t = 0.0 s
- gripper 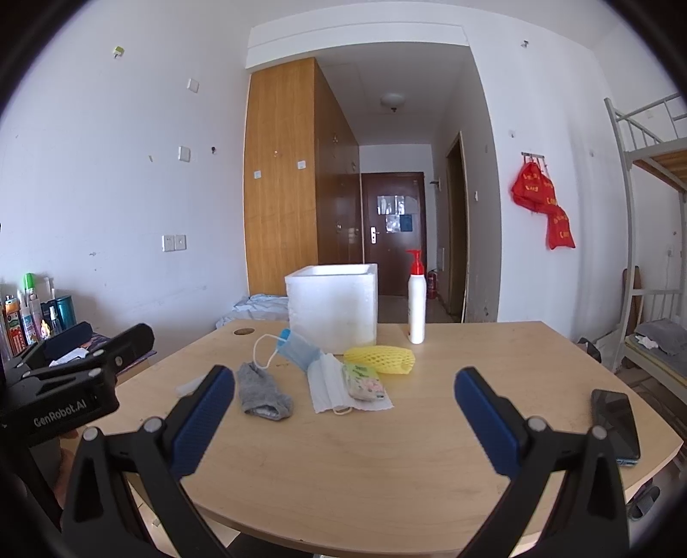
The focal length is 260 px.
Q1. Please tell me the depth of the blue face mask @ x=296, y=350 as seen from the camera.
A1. 0.4 m

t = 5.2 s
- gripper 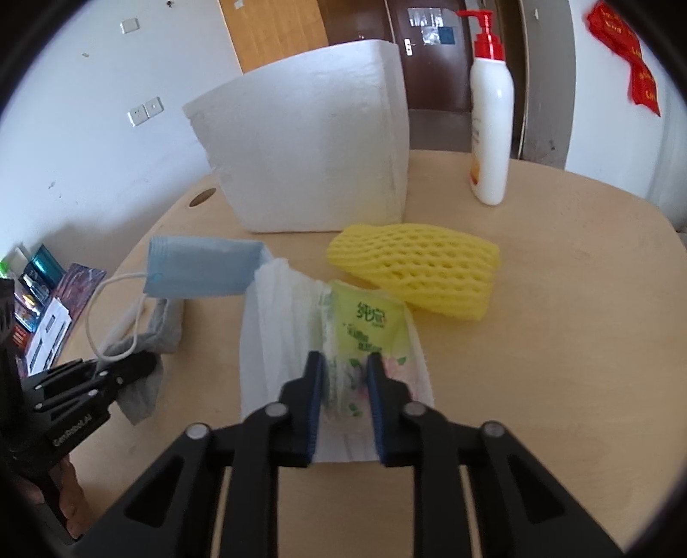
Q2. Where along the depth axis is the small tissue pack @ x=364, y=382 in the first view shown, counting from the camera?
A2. 0.4 m

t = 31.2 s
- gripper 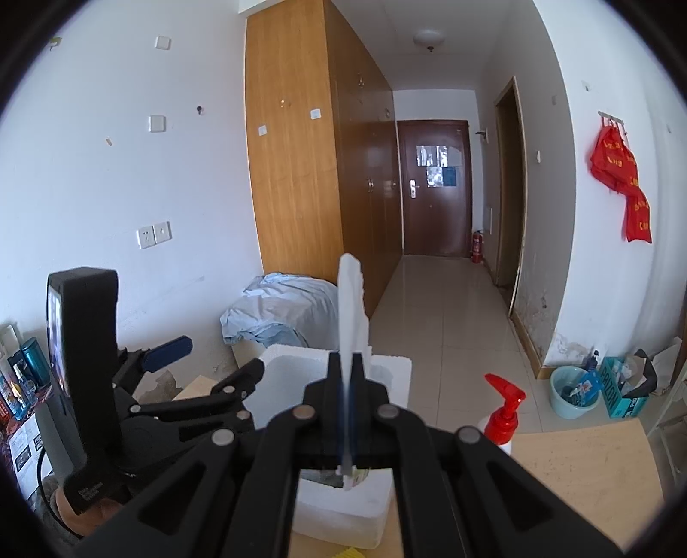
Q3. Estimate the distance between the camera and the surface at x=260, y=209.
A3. 1.5 m

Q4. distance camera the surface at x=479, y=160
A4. 2.9 m

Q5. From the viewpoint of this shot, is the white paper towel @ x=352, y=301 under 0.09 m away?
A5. nope

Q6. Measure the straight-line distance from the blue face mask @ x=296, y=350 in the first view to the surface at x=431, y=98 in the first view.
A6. 3.0 m

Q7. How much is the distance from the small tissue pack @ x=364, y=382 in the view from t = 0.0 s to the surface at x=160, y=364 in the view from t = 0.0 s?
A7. 0.4 m

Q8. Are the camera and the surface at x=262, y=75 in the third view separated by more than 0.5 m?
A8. yep

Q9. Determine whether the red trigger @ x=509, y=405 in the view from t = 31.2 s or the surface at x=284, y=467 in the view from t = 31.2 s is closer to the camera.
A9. the surface at x=284, y=467 in the view from t = 31.2 s

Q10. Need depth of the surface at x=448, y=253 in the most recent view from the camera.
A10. 3.6 m

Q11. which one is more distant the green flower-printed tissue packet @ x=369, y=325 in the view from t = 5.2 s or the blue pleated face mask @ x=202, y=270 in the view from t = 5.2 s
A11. the blue pleated face mask

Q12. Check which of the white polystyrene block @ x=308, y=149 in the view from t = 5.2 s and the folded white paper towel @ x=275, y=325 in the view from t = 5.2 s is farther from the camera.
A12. the white polystyrene block

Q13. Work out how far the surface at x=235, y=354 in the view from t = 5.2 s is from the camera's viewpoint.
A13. 0.2 m

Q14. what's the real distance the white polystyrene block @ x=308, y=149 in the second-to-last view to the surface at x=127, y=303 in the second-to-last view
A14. 0.3 m

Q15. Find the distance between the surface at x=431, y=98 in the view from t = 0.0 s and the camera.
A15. 2.2 m

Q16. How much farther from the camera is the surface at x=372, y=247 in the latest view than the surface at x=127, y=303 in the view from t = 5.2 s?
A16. 1.9 m

